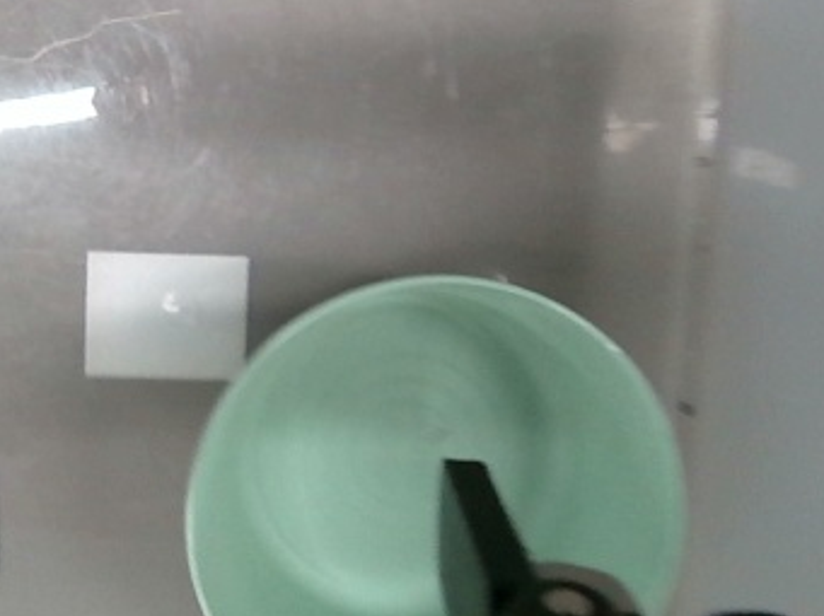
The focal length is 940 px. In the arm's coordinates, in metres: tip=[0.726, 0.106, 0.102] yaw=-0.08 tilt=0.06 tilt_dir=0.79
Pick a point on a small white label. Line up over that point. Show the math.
Small white label: pixel (160, 315)
Spot straight below the gripper: (222, 409)
Error right in the picture ≈ -0.018 m
Error up in the picture ≈ 0.021 m
Picture right, in the arm's axes = (cos(yaw), sin(yaw)) = (cos(-0.08), sin(-0.08)) = (0.997, -0.080)
Picture up, in the arm's axes = (-sin(yaw), cos(yaw)) = (0.080, 0.997)
Move = error right × picture right + error up × picture up = -0.018 × (0.997, -0.080) + 0.021 × (0.080, 0.997) = (-0.016, 0.022) m
Goal = tip + move = (0.726, 0.106) + (-0.016, 0.022) = (0.710, 0.128) m
Distance to move = √((-0.016)² + 0.022²) = 0.027 m
Lined up already (within 0.02 m)? 0.027 ≥ 0.02, so no
